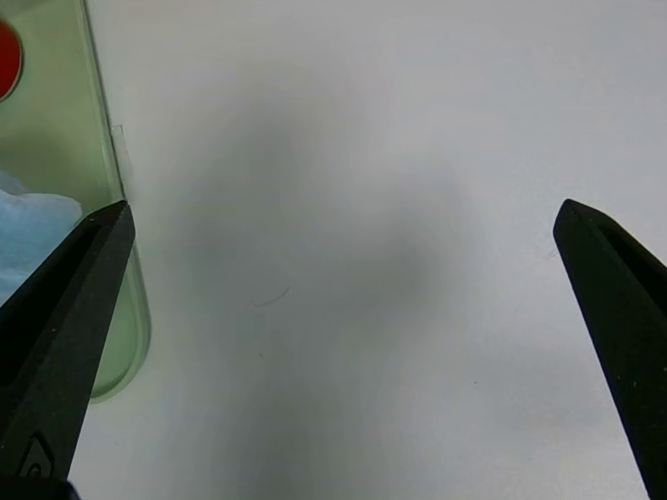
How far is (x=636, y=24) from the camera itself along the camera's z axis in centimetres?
24.8

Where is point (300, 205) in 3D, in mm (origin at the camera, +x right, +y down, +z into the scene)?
(-16, -22, 268)

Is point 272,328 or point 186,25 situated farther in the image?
point 186,25

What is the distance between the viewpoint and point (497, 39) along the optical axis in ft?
0.85

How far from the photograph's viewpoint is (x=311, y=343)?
0.852ft

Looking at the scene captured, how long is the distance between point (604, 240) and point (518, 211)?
0.467 ft

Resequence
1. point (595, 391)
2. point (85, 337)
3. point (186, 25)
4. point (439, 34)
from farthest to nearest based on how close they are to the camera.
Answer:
point (186, 25)
point (439, 34)
point (595, 391)
point (85, 337)

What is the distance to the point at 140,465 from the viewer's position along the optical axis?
0.27 metres

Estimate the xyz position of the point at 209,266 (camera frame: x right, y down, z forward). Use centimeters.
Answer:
(-6.2, 0.8, 27.3)

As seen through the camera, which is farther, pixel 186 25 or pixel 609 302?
pixel 186 25

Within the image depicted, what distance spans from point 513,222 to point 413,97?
0.07m

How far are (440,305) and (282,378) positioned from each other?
81mm

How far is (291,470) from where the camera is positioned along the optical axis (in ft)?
0.84

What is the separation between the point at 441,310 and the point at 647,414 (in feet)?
0.51

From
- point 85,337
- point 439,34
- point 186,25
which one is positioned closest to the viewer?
point 85,337

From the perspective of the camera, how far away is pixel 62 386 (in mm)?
85

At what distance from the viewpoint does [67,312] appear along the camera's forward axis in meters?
0.09

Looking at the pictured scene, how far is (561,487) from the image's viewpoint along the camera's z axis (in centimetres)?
23.3

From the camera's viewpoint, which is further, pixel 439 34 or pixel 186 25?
pixel 186 25

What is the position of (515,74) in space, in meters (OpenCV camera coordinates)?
(0.082, -0.080, 0.255)

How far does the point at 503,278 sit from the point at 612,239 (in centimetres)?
13.7

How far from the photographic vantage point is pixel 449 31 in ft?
0.86

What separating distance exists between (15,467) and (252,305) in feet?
0.65
